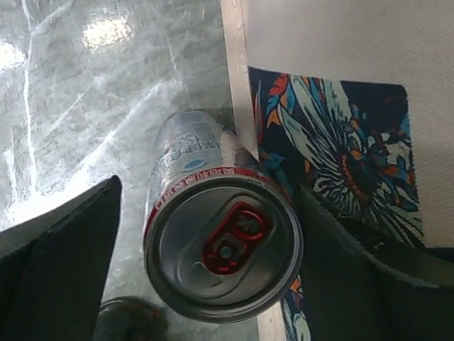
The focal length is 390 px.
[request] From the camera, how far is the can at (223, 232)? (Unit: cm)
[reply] 12.0 cm
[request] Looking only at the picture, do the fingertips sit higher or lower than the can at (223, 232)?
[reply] higher
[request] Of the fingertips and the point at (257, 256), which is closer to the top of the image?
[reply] the fingertips
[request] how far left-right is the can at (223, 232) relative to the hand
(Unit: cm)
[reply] right by 0.7 cm
